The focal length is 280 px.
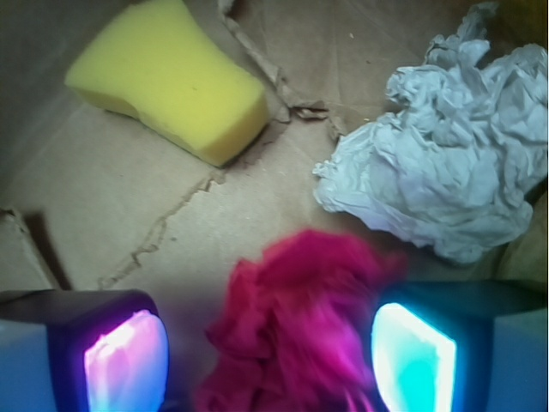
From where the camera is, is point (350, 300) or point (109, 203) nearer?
point (350, 300)

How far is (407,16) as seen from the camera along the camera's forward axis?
0.103 m

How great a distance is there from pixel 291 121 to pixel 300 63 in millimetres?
22

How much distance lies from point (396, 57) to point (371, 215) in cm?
7.3

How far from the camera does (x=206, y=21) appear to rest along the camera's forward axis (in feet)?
0.346

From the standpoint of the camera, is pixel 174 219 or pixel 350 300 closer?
pixel 350 300

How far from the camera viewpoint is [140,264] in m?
0.100

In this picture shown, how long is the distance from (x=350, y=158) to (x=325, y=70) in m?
0.043

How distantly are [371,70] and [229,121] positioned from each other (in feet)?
0.209

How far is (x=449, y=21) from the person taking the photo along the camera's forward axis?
0.097 meters

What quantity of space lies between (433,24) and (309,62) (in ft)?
0.166

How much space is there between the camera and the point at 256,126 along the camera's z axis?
0.088 meters

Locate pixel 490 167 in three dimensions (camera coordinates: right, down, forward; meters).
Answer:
(0.048, -0.009, 0.056)

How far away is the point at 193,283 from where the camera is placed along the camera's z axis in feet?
0.323

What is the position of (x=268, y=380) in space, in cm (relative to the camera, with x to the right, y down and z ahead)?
(0.2, 4.2, 6.7)

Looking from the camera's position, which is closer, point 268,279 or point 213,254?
point 268,279

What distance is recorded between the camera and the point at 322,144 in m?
0.101

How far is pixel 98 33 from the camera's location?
109 millimetres

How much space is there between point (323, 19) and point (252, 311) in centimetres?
10.8

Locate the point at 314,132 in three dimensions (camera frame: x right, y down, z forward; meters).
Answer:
(0.019, -0.028, 0.102)

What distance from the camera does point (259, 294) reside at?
2.55 inches
